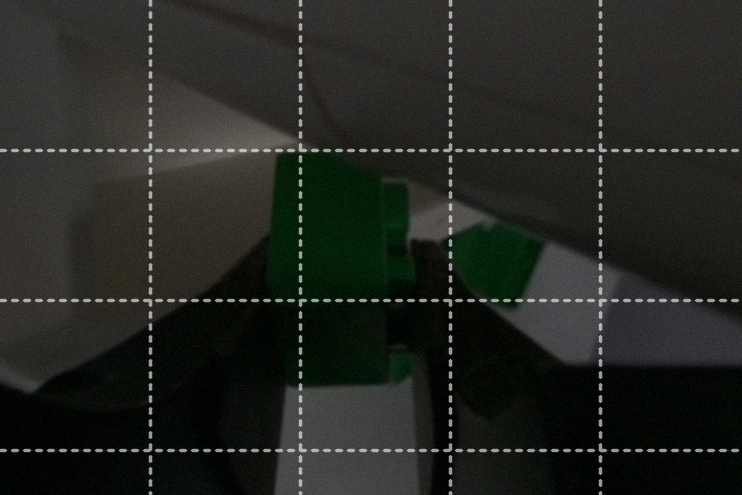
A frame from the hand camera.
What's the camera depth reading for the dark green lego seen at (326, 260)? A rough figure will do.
12 cm
